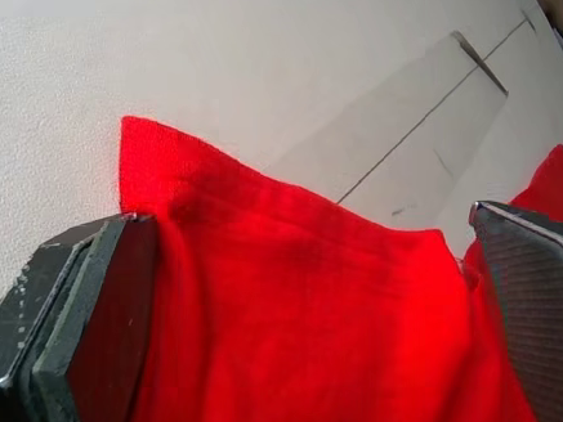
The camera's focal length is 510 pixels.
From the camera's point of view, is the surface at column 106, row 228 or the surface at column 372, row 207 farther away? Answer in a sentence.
Checking the surface at column 372, row 207 against the surface at column 106, row 228, the farther from the camera turns out to be the surface at column 372, row 207.
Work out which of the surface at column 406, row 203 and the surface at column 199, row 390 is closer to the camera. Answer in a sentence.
Of the surface at column 406, row 203 and the surface at column 199, row 390, the one in front from the camera's view is the surface at column 199, row 390.
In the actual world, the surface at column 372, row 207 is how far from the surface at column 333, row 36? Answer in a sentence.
The direct distance between the surface at column 372, row 207 and the surface at column 333, row 36 works out to 70 mm.
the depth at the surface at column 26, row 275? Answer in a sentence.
From the lens, the surface at column 26, row 275 is about 66 mm away.
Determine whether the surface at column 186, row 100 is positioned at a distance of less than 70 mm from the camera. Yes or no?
No
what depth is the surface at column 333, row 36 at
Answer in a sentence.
The surface at column 333, row 36 lies at roughly 188 mm from the camera.
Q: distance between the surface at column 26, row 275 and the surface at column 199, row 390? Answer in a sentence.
From the surface at column 26, row 275 to the surface at column 199, row 390 it is 39 mm.
